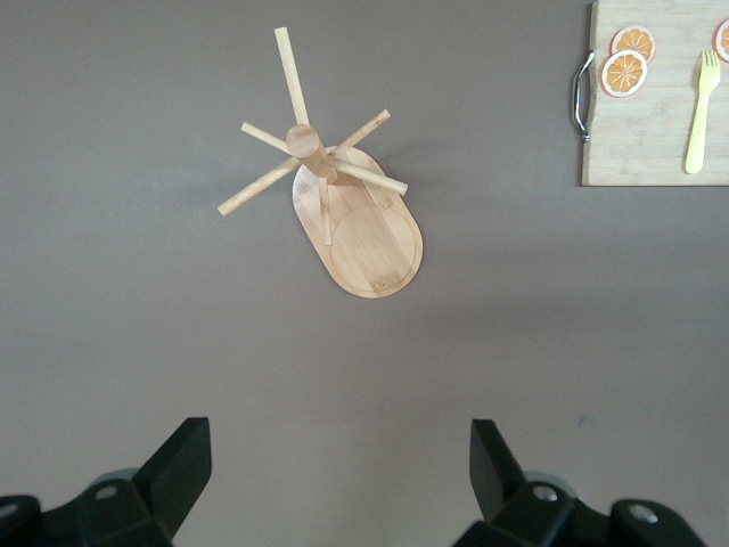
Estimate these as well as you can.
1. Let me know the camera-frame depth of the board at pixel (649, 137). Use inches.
23.5 in
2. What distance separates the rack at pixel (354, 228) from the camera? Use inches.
24.1 in
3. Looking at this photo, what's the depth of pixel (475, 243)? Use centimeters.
62.7 cm
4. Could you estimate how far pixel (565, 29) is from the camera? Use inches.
23.2 in
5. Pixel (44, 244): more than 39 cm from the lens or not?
Yep
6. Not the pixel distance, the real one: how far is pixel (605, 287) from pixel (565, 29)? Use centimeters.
36.2 cm
